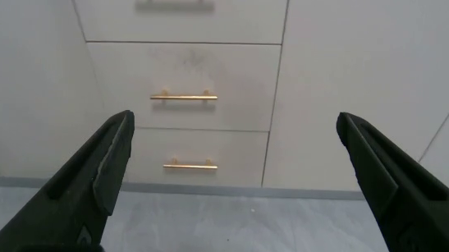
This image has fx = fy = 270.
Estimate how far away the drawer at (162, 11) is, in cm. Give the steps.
Actual span: about 39.2 cm
Opposite edges: (78, 11), (285, 11)
Span in the image = 285 - 78 = 207 px
Depth = focal length * actual span / span in the image = 270 * 39.2 / 207 = 51.1 cm
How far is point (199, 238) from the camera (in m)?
0.764
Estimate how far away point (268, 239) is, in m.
0.763
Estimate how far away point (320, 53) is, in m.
0.544
